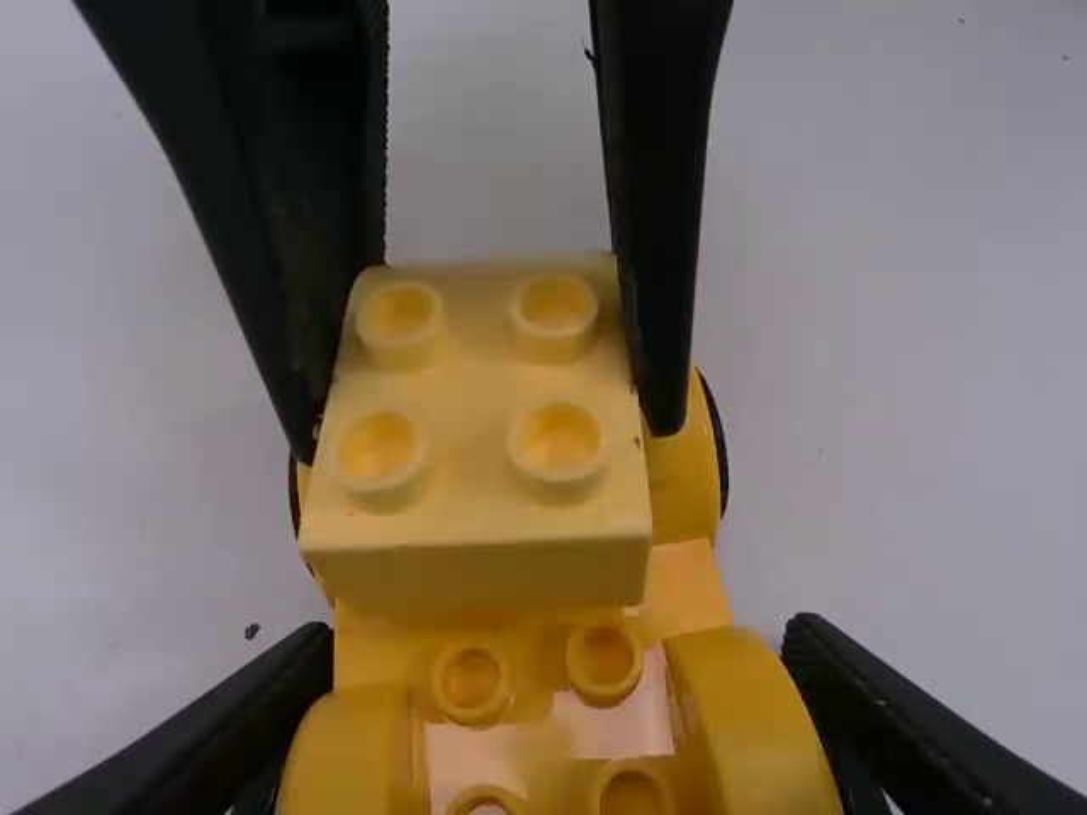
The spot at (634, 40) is 3.1 in above the table.
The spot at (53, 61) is 0.0 in above the table.
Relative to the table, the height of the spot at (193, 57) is 3.0 in.
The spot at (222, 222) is 2.6 in above the table.
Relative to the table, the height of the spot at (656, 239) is 2.5 in.
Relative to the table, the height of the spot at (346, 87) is 2.2 in.
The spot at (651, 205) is 2.6 in above the table.
